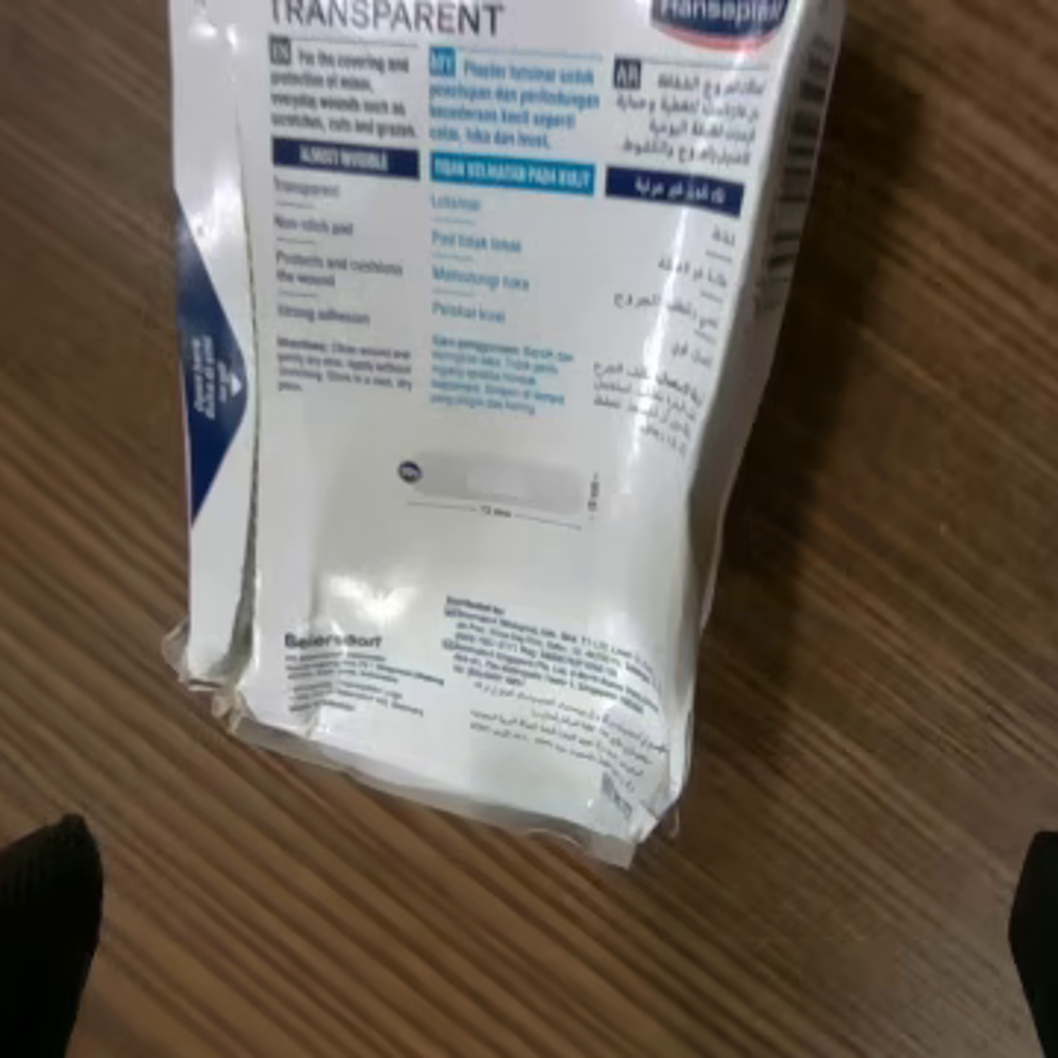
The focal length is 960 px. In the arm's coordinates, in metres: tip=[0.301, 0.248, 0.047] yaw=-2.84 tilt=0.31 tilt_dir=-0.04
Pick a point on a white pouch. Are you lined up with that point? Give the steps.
White pouch: at (477, 383)
Spot straight below the gripper: (633, 705)
Gap right in the image ≈ -0.021 m
Gap up in the image ≈ 0.042 m
Image right, in the arm's axes = (cos(yaw), sin(yaw)) = (cos(-2.84), sin(-2.84)) = (-0.955, -0.297)
Image up, in the arm's axes = (-sin(yaw), cos(yaw)) = (0.297, -0.955)
Move = gap right * image right + gap up * image up = -0.021 * (-0.955, -0.297) + 0.042 * (0.297, -0.955) = (0.033, -0.034) m
Goal = tip + move = (0.301, 0.248) + (0.033, -0.034) = (0.334, 0.214) m
Length of the move = sqrt(0.033^2 + (-0.034)^2) = 0.047 m
Lined up (within 0.02 m)? 0.047 >= 0.02, so no
